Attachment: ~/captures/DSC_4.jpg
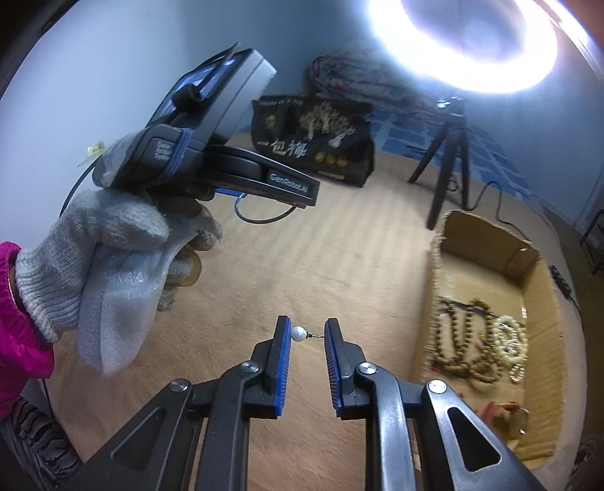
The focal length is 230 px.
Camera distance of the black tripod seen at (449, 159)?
26.2 centimetres
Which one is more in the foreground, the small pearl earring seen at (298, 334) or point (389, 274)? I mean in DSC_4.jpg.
the small pearl earring seen at (298, 334)
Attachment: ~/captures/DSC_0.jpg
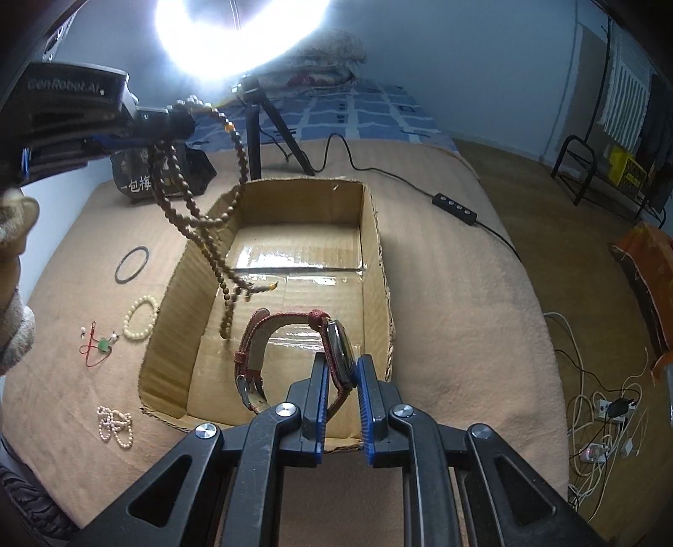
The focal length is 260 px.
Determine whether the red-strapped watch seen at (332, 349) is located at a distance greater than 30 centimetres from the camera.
no
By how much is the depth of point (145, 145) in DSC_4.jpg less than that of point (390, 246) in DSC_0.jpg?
23.1 centimetres
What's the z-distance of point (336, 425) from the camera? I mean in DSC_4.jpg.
15.5 centimetres
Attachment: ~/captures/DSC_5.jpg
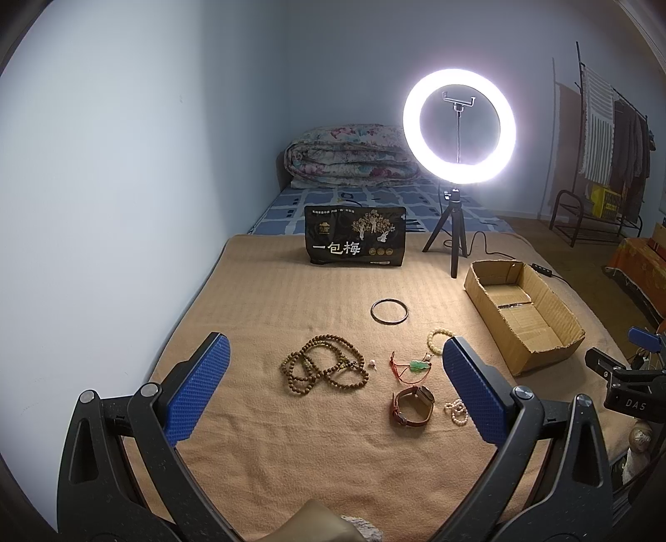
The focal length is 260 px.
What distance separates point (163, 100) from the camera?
35.4 centimetres
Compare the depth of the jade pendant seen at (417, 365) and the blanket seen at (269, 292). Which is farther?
the blanket
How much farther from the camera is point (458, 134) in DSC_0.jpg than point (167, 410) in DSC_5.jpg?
129.4 centimetres
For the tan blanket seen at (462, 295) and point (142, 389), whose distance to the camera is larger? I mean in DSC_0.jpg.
the tan blanket seen at (462, 295)
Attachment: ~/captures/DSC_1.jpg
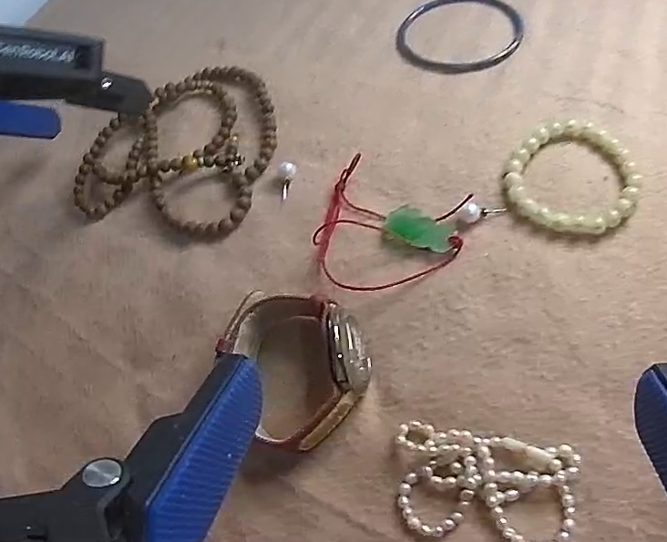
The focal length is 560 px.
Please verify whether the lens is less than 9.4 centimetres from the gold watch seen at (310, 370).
no
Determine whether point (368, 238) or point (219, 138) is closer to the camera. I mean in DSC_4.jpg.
point (219, 138)
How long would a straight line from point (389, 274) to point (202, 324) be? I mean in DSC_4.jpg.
21.3 centimetres
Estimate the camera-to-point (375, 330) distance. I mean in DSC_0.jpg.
19.5 centimetres
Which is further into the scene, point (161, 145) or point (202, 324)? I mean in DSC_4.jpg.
point (202, 324)
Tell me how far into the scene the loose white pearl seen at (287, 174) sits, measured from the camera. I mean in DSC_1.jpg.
26.3 centimetres
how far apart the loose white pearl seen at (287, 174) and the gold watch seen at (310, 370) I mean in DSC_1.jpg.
9.6 centimetres
